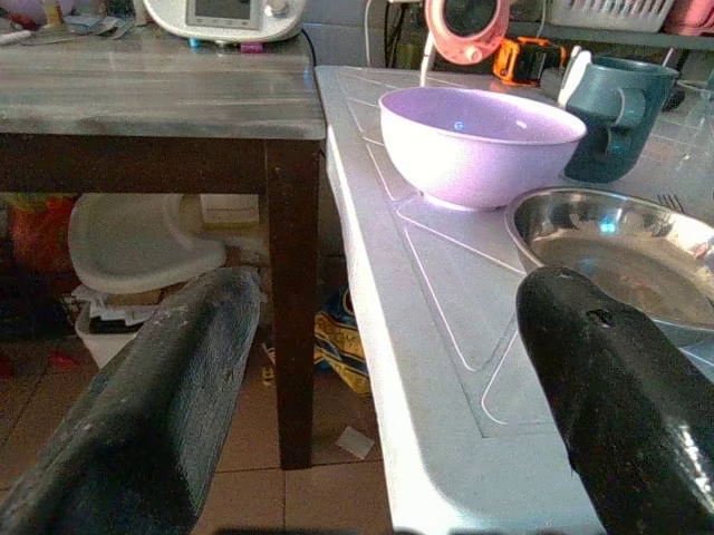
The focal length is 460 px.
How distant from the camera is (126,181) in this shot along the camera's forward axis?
478mm

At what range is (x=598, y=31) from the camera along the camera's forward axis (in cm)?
76.5

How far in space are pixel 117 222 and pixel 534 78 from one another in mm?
856

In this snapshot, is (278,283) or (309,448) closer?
(278,283)

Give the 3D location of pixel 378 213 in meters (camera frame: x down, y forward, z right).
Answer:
(-0.036, 0.305, 0.013)

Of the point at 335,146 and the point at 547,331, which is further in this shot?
the point at 335,146

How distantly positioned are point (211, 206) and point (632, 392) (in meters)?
1.00

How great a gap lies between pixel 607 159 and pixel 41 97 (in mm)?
535

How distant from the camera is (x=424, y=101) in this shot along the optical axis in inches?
14.00

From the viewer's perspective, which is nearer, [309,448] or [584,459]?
[584,459]

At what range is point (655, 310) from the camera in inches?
9.44

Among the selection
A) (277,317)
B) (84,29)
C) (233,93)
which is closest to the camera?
(233,93)

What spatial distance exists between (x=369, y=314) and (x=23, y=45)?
2.355 ft

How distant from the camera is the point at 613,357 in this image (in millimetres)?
66

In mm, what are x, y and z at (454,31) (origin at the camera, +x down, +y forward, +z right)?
(-367, 699, 148)

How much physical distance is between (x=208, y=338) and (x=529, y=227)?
0.24 meters

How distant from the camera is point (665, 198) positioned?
375 millimetres

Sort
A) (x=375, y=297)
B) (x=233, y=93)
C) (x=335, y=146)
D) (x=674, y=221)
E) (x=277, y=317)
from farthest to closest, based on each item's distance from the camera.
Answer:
(x=277, y=317) → (x=233, y=93) → (x=335, y=146) → (x=674, y=221) → (x=375, y=297)

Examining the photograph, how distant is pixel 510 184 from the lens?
0.903 ft

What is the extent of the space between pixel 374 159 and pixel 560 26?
582mm

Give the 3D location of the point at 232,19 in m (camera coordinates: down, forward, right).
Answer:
(-0.397, 0.718, -0.203)

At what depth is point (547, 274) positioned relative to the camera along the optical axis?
0.09 m

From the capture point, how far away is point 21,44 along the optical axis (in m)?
0.64
